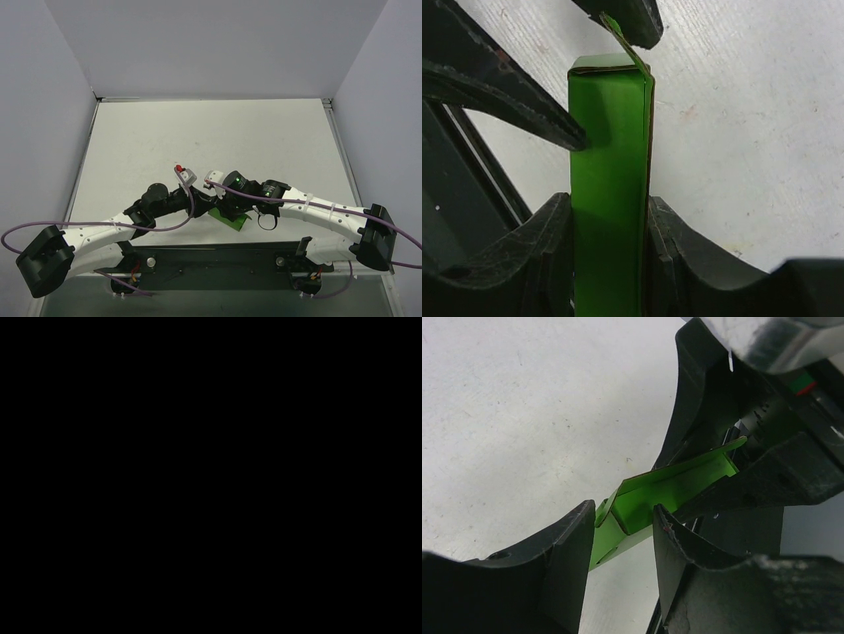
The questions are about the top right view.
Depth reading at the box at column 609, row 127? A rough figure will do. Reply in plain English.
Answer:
It's roughly 114 mm from the lens.
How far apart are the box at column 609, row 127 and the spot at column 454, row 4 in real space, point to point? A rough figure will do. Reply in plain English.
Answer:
Roughly 59 mm in a straight line.
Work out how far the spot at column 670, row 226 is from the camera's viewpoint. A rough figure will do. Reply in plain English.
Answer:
Maybe 106 mm.
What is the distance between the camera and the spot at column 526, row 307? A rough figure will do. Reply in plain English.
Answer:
Looks like 77 mm.
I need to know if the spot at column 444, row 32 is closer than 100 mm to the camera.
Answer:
yes
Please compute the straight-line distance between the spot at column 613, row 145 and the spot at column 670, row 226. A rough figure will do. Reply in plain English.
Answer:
Roughly 29 mm in a straight line.
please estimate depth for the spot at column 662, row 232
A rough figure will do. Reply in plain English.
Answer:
103 mm.
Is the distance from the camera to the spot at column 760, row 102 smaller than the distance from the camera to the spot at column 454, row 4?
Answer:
no
